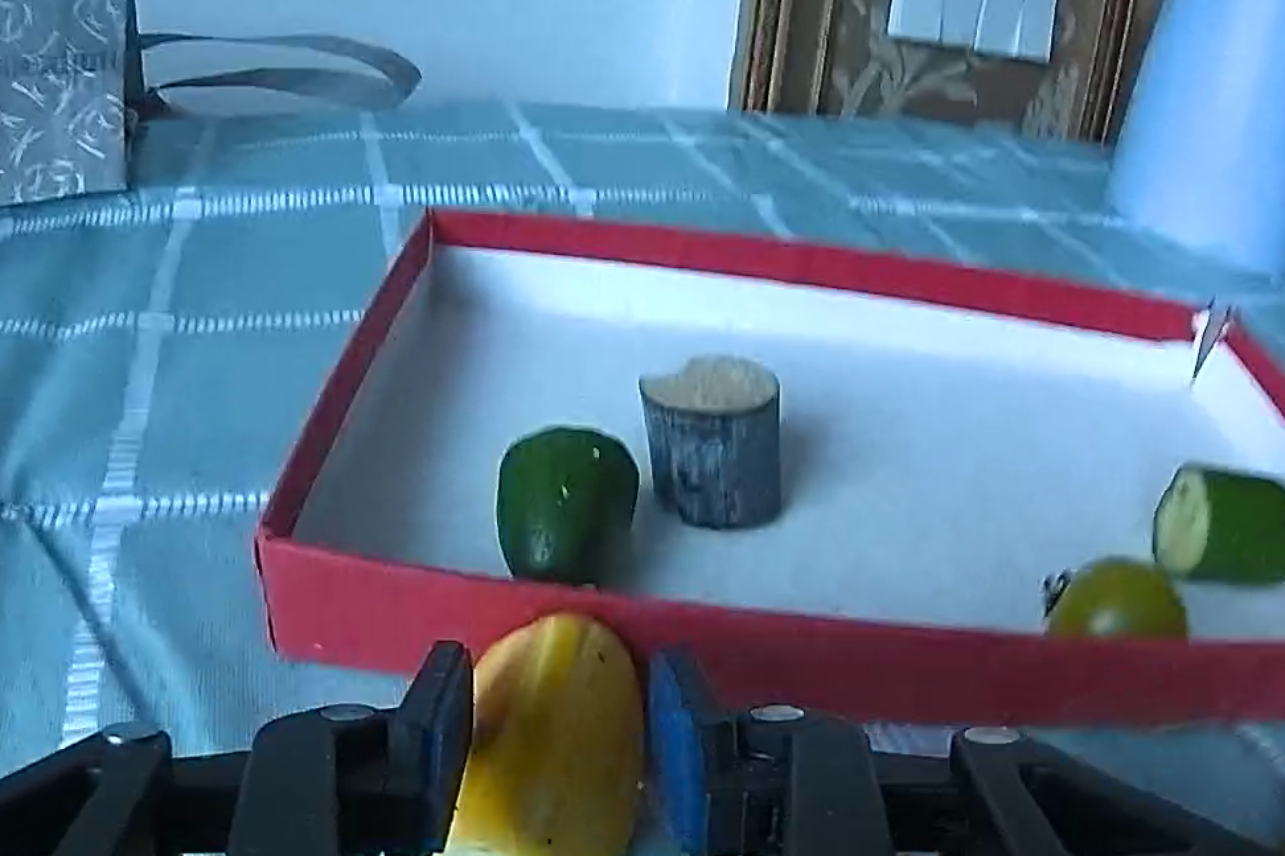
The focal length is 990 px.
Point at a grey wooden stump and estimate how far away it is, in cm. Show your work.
Pixel: (713, 443)
Endpoints: (704, 357), (729, 530)
Apparent size = √((729 − 704)² + (530 − 357)²) = 175 px
Actual size ≈ 4.6 cm
Distance = focal length × actual size / apparent size = 990 × 4.6 / 175 = 26.0 cm
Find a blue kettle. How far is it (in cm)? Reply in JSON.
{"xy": [1248, 93], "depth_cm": 47.9}
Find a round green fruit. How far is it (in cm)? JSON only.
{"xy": [1119, 604], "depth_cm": 19.8}
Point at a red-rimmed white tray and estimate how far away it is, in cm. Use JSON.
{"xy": [389, 568], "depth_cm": 18.5}
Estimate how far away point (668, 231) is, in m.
0.345
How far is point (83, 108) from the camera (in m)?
0.402
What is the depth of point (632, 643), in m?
0.186
